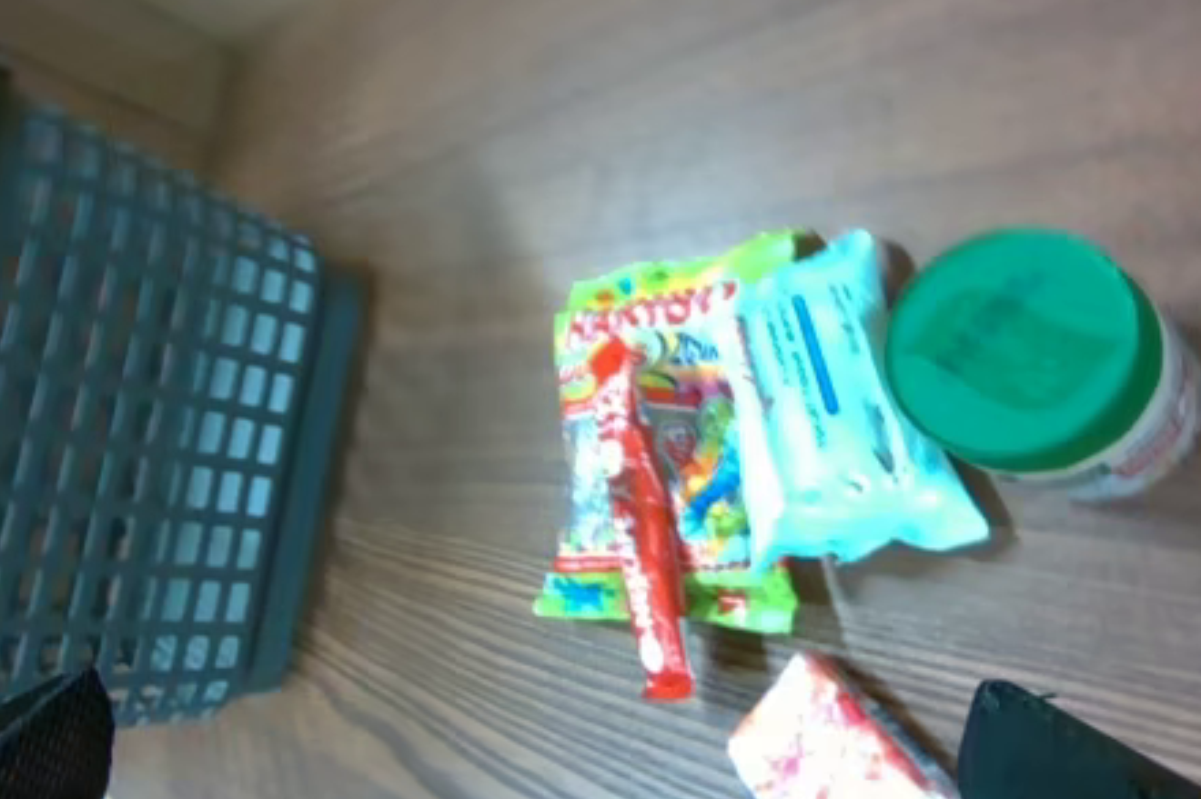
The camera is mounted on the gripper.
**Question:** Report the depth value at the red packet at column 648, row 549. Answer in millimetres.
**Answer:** 367 mm

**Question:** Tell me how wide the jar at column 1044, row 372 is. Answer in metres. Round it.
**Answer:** 0.06 m

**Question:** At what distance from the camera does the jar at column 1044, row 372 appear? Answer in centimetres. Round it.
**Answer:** 23 cm

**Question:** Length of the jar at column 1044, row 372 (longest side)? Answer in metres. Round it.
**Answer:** 0.09 m

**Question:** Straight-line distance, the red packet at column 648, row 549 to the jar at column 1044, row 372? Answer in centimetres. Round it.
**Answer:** 18 cm

